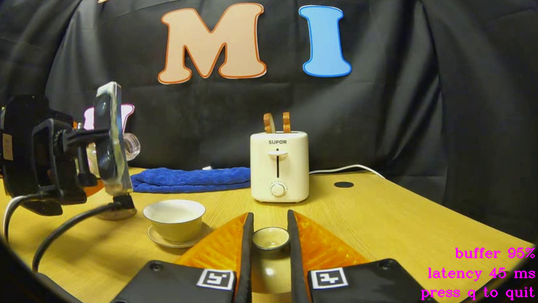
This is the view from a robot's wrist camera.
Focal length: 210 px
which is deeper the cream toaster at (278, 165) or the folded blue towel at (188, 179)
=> the folded blue towel
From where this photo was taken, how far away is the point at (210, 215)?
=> roughly 386 mm
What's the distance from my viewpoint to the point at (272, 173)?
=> roughly 435 mm
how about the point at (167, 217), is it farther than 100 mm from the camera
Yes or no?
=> yes
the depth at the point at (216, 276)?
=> roughly 66 mm
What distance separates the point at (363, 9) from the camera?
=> roughly 569 mm
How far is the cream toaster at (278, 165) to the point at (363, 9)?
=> roughly 756 mm
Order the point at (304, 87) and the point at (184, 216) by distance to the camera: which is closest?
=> the point at (184, 216)
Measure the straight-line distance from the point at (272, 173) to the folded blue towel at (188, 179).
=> roughly 247 mm
